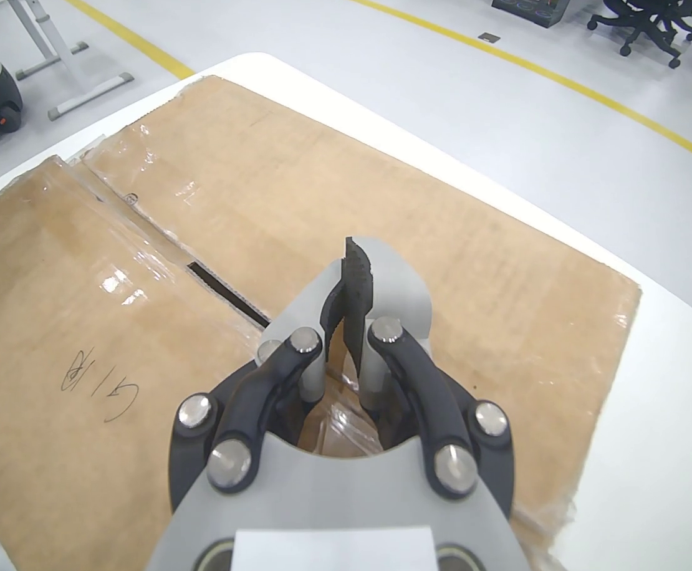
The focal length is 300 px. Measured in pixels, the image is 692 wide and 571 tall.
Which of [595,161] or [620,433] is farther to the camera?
[595,161]

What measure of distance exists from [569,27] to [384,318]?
115.67 inches

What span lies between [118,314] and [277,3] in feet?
9.125

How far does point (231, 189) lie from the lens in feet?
0.533

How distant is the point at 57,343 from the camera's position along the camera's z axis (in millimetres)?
125

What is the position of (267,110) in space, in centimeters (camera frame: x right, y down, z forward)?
(-5.6, -12.0, 19.6)

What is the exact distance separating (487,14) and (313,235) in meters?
2.733

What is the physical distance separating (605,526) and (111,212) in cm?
41.1

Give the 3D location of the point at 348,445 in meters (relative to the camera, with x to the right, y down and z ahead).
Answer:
(0.000, 0.056, 0.108)

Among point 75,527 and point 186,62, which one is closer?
point 75,527

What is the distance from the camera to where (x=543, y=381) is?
11.7cm

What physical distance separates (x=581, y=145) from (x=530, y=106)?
32.4 cm

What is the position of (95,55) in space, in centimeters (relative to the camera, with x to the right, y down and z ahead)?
(-159.6, -144.9, 166.1)

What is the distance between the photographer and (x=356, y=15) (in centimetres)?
183.6

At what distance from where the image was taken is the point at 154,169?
16.9 centimetres

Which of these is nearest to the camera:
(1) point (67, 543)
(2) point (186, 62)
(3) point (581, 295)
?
(1) point (67, 543)

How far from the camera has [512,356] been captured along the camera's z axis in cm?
12.1

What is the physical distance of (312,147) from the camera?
7.01 inches

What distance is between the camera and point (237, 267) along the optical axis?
140mm

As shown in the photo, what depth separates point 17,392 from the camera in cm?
11.6

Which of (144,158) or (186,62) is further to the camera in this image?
(186,62)

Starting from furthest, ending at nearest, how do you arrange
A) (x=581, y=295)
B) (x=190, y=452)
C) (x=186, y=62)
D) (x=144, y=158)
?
(x=186, y=62) → (x=144, y=158) → (x=581, y=295) → (x=190, y=452)

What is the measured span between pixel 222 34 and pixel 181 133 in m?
2.282
